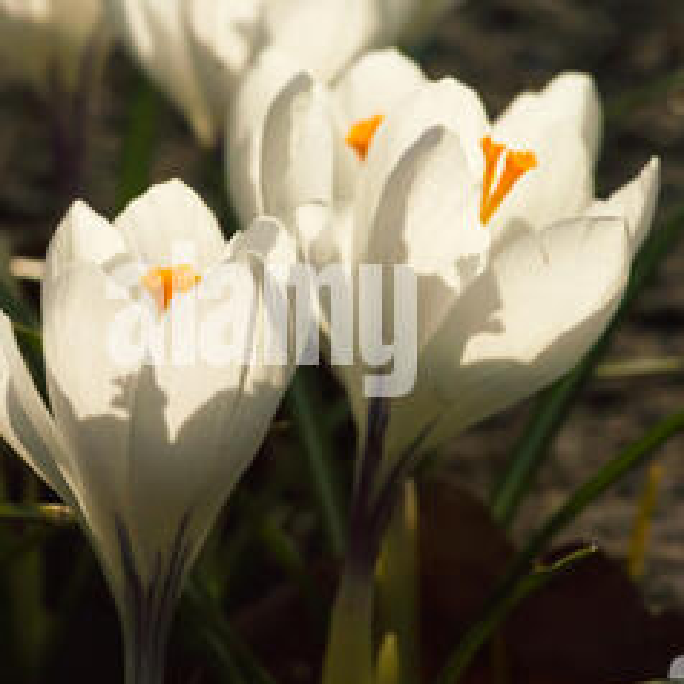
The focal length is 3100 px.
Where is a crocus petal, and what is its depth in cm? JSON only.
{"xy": [93, 395], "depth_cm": 37.3}
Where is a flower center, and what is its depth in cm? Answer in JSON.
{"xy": [504, 179], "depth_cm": 40.6}
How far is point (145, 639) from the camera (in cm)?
39.2
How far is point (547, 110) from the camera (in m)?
0.43
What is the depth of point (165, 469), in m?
0.38
